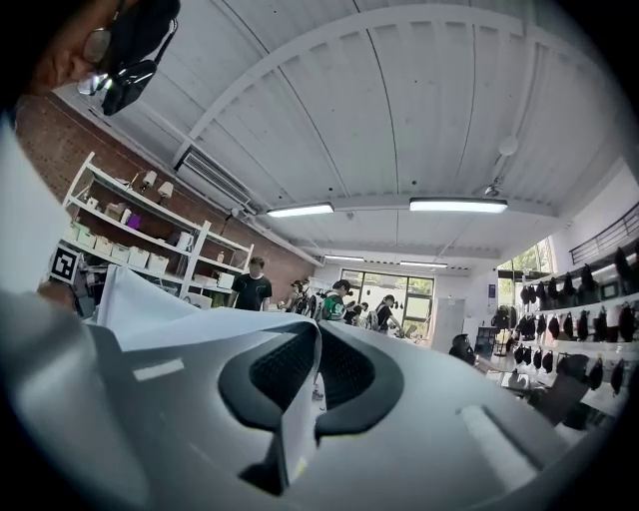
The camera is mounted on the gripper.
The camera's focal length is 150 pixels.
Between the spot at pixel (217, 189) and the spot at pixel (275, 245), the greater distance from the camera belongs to the spot at pixel (275, 245).
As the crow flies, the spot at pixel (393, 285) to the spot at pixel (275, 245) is 4.2 meters.
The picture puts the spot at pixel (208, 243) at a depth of 2.7 meters.
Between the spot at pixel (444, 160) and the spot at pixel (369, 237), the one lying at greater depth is the spot at pixel (369, 237).
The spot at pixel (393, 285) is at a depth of 4.9 meters.
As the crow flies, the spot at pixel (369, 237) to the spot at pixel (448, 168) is 2.4 meters.
